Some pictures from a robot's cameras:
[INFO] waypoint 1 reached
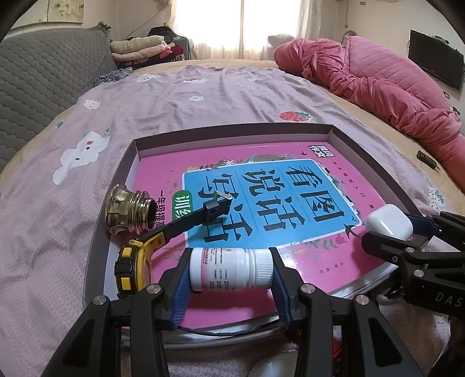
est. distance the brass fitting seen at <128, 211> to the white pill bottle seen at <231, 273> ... 0.09 m
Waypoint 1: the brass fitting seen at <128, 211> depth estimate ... 0.12 m
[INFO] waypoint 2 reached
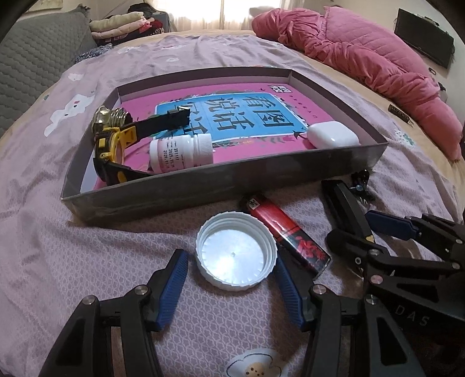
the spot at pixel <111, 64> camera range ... 0.42 m
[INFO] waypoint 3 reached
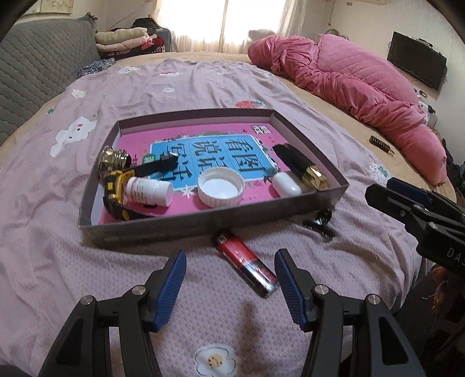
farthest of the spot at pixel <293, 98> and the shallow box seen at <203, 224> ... the spot at pixel <293, 98>
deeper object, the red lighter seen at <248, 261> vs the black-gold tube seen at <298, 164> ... the black-gold tube
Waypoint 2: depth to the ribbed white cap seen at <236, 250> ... 0.11 m
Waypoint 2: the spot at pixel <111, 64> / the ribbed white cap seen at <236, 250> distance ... 0.67 m
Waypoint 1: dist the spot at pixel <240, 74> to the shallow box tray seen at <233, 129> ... 0.54 m
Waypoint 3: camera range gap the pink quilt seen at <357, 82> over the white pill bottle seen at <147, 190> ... 0.40 m
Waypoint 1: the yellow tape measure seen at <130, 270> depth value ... 0.08 m
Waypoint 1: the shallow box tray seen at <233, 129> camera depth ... 0.24 m
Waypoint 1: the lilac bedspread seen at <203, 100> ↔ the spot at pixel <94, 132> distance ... 0.25 m
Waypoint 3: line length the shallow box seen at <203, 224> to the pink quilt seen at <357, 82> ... 0.84 m
